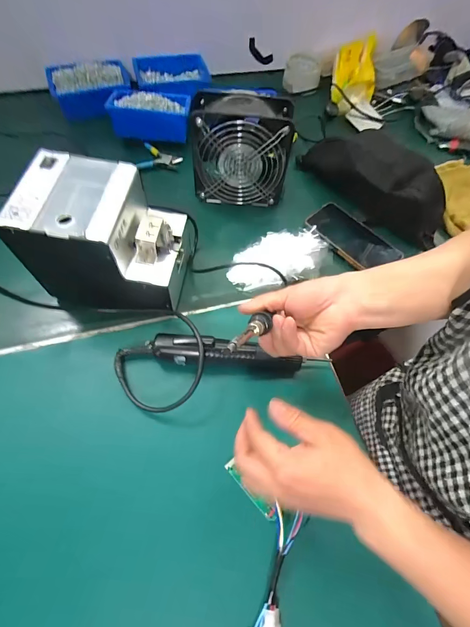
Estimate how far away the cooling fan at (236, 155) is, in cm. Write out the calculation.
Opposite edges: (242, 90), (242, 206)
Physical size ≈ 18.7 cm
Apparent size = 206 - 90 = 116 px
Focal length ≈ 300 px
Depth = focal length · physical size / apparent size = 300 · 18.7 / 116 = 48.4 cm
